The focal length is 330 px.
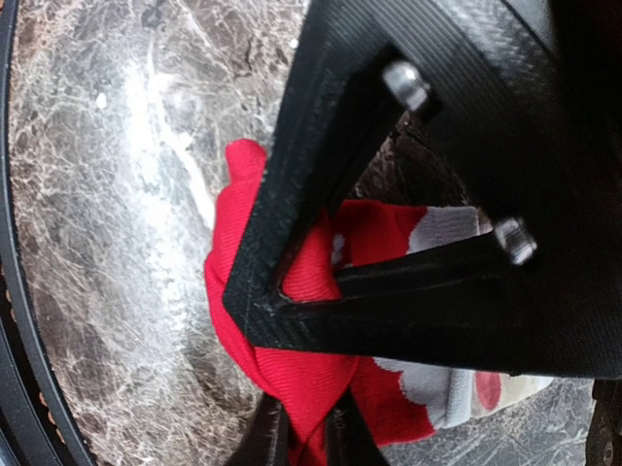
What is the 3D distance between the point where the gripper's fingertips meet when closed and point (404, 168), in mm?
78

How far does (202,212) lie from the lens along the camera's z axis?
3.63 inches

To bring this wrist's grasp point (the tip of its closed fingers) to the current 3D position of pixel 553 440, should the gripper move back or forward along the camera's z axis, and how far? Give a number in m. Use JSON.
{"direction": "forward", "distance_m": 0.018}

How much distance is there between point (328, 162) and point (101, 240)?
78 millimetres

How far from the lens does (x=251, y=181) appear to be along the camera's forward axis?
0.246ft

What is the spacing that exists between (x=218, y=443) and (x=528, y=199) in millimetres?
112

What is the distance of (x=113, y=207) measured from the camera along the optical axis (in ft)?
0.293

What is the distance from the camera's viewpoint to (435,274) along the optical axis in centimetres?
6.1

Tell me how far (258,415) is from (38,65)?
13.4cm

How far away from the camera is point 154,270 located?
9.1 centimetres

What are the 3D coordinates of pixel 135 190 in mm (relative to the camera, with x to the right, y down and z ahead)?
(-49, -12, 90)

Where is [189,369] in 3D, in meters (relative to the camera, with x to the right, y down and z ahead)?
(-0.035, 0.042, 0.093)

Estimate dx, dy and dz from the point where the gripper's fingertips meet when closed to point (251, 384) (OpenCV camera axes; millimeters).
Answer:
(-16, -5, 1)

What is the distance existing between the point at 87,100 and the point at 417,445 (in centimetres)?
16.7

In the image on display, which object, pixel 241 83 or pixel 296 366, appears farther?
pixel 241 83

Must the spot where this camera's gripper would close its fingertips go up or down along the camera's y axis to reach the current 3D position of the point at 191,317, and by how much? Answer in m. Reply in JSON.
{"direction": "up", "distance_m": 0.027}

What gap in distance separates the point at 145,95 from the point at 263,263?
6.9 centimetres

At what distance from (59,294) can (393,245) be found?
0.106 metres

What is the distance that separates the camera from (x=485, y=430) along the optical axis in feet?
0.346

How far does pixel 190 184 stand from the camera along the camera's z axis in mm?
92

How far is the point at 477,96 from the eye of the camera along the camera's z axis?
28 millimetres

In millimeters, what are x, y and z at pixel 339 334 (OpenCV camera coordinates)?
(7, 18, 58)

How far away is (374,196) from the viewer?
0.319 feet

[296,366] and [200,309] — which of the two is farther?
[200,309]
